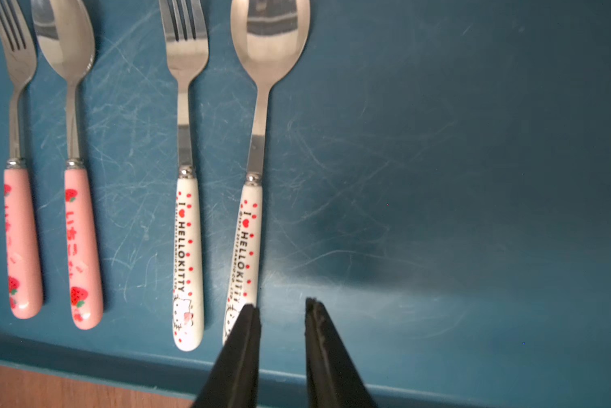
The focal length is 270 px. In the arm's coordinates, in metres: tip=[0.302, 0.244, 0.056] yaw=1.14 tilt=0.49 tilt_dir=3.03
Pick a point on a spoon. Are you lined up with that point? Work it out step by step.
Spoon: at (61, 19)
Going straight down, the gripper lands at: (301, 270)
Error right in the picture ~ -0.128 m
Error up in the picture ~ 0.121 m
Picture right, in the arm's axes = (cos(yaw), sin(yaw)) = (cos(1.14), sin(1.14)) = (0.418, 0.909)
Picture up, in the arm's axes = (-sin(yaw), cos(yaw)) = (-0.909, 0.418)
Move = error right * picture right + error up * picture up = -0.128 * (0.418, 0.909) + 0.121 * (-0.909, 0.418) = (-0.163, -0.066) m
Target = tip + move = (0.302, 0.244) + (-0.163, -0.066) = (0.139, 0.178) m
Length of the move = sqrt((-0.163)**2 + (-0.066)**2) = 0.176 m
Lined up (within 0.02 m)? 0.176 >= 0.02, so no
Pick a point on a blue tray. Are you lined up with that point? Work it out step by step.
Blue tray: at (474, 192)
Going straight down, the gripper lands at: (301, 270)
Error right in the picture ~ 0.080 m
Error up in the picture ~ 0.040 m
Picture right, in the arm's axes = (cos(yaw), sin(yaw)) = (cos(1.14), sin(1.14)) = (0.418, 0.909)
Picture up, in the arm's axes = (-sin(yaw), cos(yaw)) = (-0.909, 0.418)
Move = error right * picture right + error up * picture up = 0.080 * (0.418, 0.909) + 0.040 * (-0.909, 0.418) = (-0.003, 0.089) m
Target = tip + move = (0.302, 0.244) + (-0.003, 0.089) = (0.299, 0.333) m
Length of the move = sqrt((-0.003)**2 + 0.089**2) = 0.089 m
Lined up (within 0.02 m)? 0.089 >= 0.02, so no
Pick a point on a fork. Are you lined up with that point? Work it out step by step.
Fork: at (26, 289)
Going straight down, the gripper lands at: (301, 270)
Error right in the picture ~ -0.160 m
Error up in the picture ~ -0.020 m
Picture right, in the arm's axes = (cos(yaw), sin(yaw)) = (cos(1.14), sin(1.14)) = (0.418, 0.909)
Picture up, in the arm's axes = (-sin(yaw), cos(yaw)) = (-0.909, 0.418)
Move = error right * picture right + error up * picture up = -0.160 * (0.418, 0.909) + (-0.020) * (-0.909, 0.418) = (-0.049, -0.154) m
Target = tip + move = (0.302, 0.244) + (-0.049, -0.154) = (0.253, 0.090) m
Length of the move = sqrt((-0.049)**2 + (-0.154)**2) = 0.162 m
Lined up (within 0.02 m)? 0.162 >= 0.02, so no
